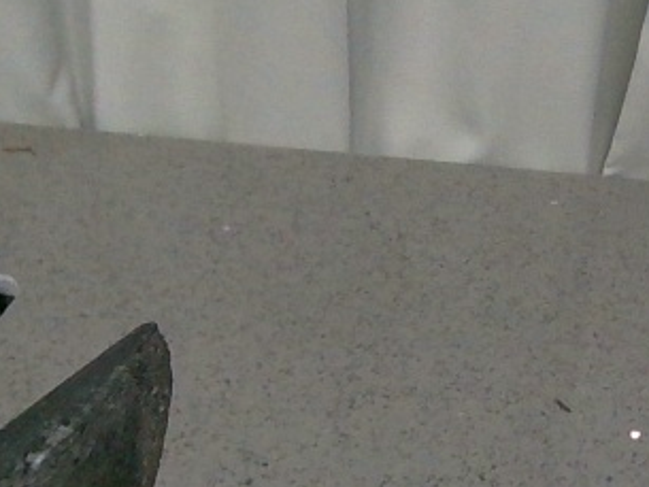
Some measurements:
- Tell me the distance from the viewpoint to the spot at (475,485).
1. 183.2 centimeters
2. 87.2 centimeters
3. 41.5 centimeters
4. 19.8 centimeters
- 3.
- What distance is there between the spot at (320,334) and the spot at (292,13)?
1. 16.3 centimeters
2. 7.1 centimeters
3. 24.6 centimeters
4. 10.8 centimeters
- 3.
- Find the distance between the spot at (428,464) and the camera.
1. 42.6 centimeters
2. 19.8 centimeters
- 1.
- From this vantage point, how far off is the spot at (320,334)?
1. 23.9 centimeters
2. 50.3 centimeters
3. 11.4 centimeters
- 2.
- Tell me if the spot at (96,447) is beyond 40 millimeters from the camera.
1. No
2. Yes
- 2.
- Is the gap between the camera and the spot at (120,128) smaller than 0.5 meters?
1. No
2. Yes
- 1.
